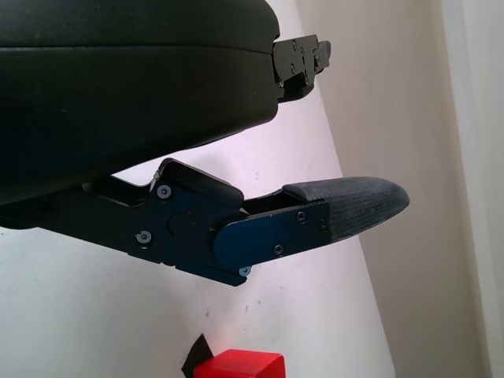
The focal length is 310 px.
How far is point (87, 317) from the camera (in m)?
0.158
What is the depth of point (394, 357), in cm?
70.1
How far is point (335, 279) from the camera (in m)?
0.458
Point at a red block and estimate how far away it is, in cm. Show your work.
Position in the image: (233, 364)
Opposite edges: (201, 363), (284, 363)
Size in the image = 284 - 201 = 83 px
True size: about 5.9 cm
Distance = focal length * true size / size in the image = 310 * 5.9 / 83 = 22.0 cm
